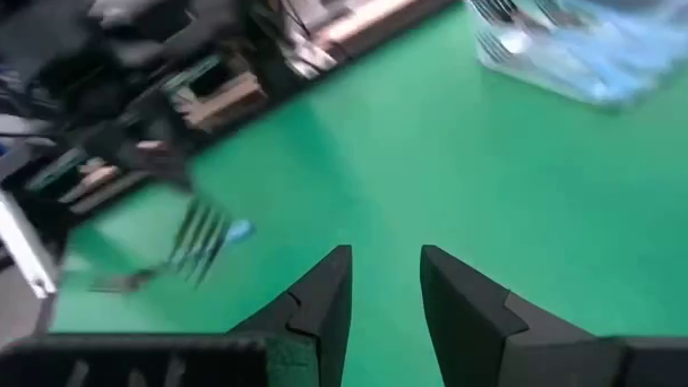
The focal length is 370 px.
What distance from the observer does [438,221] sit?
302mm

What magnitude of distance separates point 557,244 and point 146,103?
0.319 metres

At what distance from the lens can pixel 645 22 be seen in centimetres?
37.8

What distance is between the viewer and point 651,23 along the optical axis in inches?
14.71

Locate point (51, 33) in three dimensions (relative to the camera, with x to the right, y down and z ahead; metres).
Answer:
(-0.183, -0.100, 0.232)

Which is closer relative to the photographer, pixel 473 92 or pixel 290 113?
pixel 473 92

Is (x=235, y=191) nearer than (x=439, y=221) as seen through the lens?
No

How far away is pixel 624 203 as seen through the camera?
25.7 cm

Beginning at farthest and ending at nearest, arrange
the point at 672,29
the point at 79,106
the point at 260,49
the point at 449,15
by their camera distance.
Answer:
the point at 449,15
the point at 260,49
the point at 672,29
the point at 79,106

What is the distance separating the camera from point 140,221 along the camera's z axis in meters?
0.458

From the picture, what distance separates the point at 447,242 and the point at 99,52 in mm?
281

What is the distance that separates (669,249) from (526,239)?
0.269 feet

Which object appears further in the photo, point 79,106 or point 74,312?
point 74,312

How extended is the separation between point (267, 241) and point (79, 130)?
0.173m

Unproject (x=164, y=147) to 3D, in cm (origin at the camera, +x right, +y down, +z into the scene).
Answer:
(-14.0, -3.6, 28.9)

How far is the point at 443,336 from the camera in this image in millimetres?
84

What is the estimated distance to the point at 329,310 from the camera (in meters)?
0.067

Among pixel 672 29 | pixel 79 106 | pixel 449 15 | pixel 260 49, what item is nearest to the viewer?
pixel 79 106

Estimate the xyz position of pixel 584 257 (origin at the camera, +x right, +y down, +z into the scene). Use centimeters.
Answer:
(16.1, 4.3, 24.0)

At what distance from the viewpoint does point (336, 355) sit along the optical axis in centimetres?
7.5

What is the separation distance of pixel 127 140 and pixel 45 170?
0.238 feet

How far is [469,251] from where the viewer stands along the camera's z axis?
0.894ft

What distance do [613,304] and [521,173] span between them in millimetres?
125
